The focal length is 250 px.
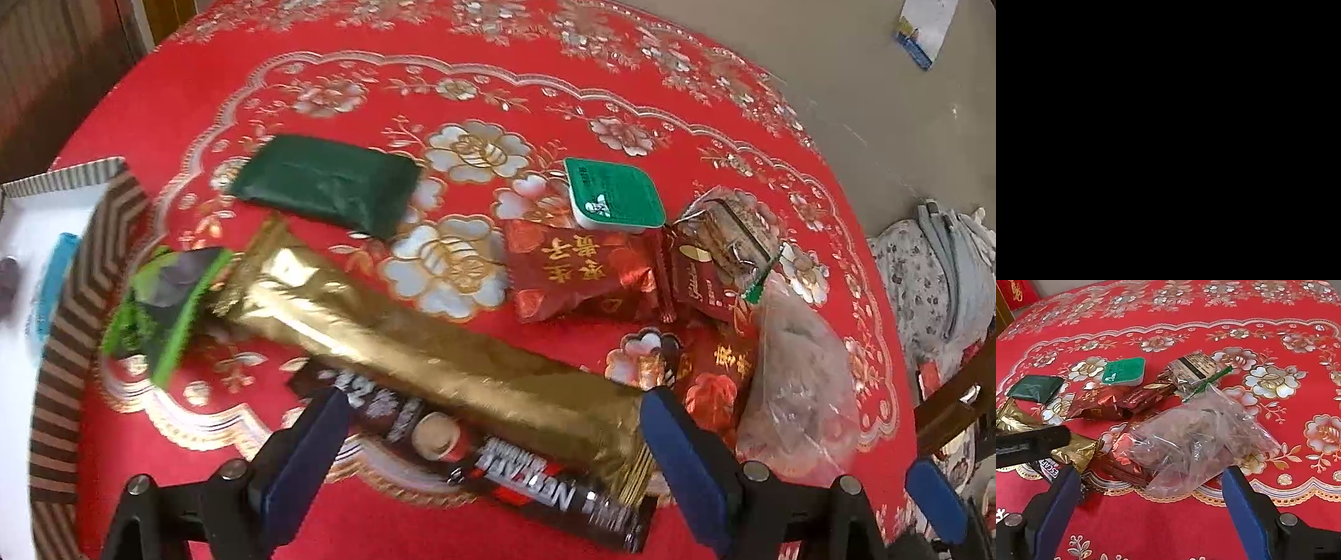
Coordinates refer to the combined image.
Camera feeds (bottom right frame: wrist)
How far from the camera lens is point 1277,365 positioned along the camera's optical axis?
0.914 ft

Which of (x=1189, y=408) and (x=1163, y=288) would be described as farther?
(x=1163, y=288)

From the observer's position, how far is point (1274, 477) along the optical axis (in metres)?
0.196

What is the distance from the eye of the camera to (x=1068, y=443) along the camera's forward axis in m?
0.210

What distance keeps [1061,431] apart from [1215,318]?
294mm

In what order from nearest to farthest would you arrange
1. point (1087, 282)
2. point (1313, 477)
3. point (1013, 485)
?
point (1313, 477), point (1013, 485), point (1087, 282)

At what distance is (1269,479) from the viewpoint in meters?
0.196

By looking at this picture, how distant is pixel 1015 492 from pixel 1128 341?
27.1 centimetres

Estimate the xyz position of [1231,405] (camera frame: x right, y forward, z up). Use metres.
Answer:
(0.053, 0.208, 0.011)

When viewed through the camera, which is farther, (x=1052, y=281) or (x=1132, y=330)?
(x=1052, y=281)

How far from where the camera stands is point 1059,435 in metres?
0.196

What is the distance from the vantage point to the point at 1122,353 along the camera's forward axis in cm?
35.6

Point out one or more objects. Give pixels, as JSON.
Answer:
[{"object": "clear bag", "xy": [1194, 444]}]

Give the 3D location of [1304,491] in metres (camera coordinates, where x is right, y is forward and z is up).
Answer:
(0.112, 0.181, -0.060)

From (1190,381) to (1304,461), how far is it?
0.137 metres

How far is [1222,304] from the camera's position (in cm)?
39.6

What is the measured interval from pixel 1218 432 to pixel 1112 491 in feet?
0.349

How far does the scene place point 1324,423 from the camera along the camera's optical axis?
215 mm
